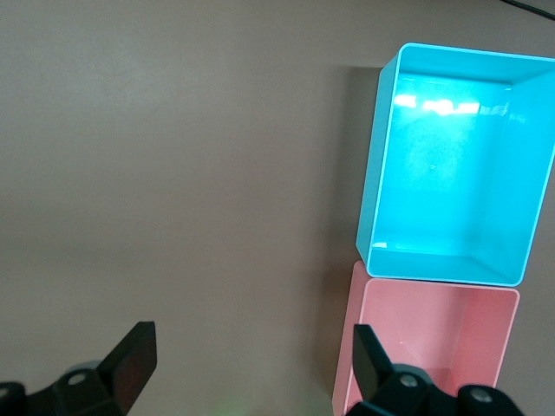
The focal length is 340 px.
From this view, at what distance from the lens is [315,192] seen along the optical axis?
0.568 metres

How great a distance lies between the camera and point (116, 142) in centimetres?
53.9

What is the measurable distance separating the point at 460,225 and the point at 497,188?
84mm

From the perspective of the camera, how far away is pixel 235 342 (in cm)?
62.2

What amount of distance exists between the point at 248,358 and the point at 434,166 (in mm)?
481

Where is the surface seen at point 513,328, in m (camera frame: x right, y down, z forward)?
(0.448, 0.228, 0.636)

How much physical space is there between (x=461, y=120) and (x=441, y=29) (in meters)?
0.146

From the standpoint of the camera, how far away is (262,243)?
0.584 m

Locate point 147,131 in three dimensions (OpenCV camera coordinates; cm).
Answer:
(-21.2, -12.6, 53.8)

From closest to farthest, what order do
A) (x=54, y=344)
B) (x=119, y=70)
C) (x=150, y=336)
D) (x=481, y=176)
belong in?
(x=150, y=336) < (x=119, y=70) < (x=481, y=176) < (x=54, y=344)

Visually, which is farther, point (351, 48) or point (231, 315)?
point (231, 315)

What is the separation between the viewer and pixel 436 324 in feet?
2.058

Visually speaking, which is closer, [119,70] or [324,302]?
[119,70]

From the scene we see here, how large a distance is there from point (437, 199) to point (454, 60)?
22.6 centimetres

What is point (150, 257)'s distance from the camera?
58.2 cm

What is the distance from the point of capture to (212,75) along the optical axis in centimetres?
52.3

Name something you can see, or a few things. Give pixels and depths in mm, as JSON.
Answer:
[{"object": "pink bin", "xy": [486, 347], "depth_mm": 566}]

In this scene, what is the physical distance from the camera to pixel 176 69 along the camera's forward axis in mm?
520
